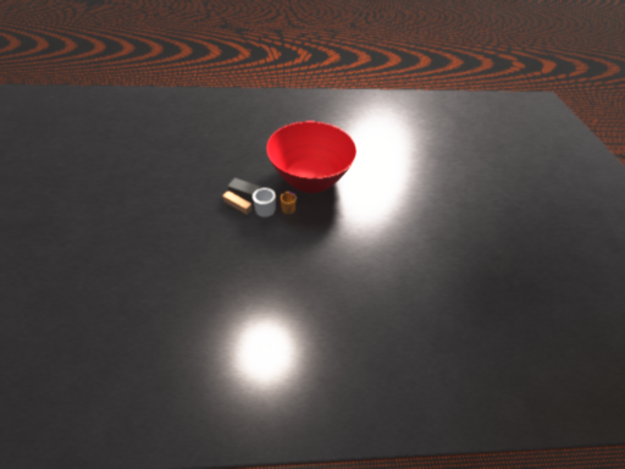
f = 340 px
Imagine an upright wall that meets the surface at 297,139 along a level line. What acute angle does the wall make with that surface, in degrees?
27°

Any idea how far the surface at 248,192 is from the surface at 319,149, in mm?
220 mm

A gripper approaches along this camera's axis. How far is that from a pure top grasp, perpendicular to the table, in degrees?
39°

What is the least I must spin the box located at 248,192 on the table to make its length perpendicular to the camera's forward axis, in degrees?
23°

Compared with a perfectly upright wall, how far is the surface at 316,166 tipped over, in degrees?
89°

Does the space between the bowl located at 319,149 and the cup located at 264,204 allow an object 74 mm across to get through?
no

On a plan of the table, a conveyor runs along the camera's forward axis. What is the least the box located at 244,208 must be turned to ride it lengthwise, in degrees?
59°

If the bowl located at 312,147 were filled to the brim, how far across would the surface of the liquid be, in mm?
197 mm

